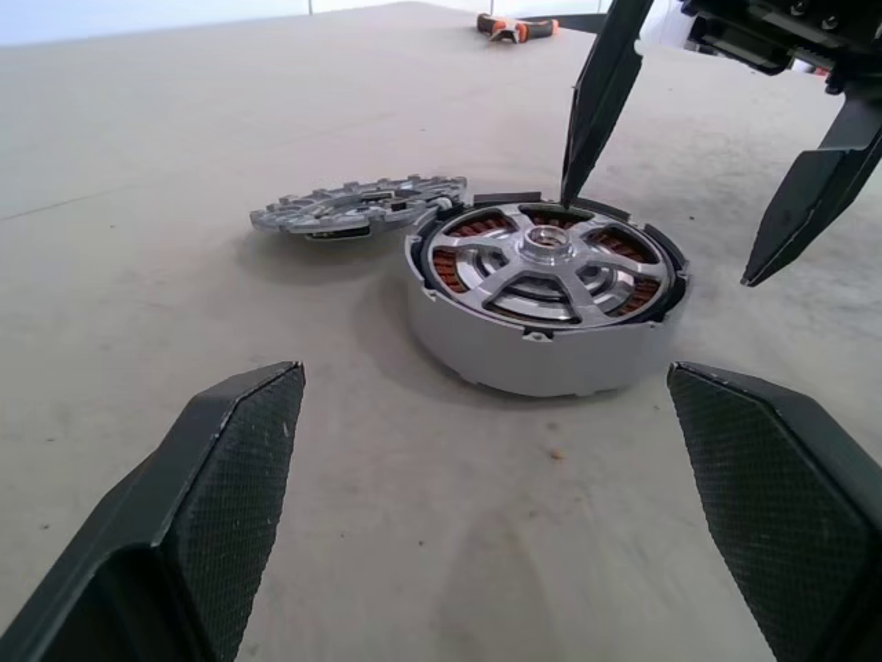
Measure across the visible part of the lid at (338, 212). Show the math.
Real size ≈ 8.7 cm
Edges: (254, 227), (465, 191)
Size in the image = √((465 - 254)² + (227 - 191)²) = 214 px
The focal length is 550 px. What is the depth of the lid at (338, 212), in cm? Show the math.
Depth = focal length × real size / size in the image = 550 × 8.7 / 214 = 22.4 cm
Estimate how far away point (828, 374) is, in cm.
17.8
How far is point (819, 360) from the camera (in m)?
0.183
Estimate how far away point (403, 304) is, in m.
0.207
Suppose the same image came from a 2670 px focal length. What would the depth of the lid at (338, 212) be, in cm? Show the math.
Depth = focal length × real size / size in the image = 2670 × 8.7 / 214 = 108.5 cm
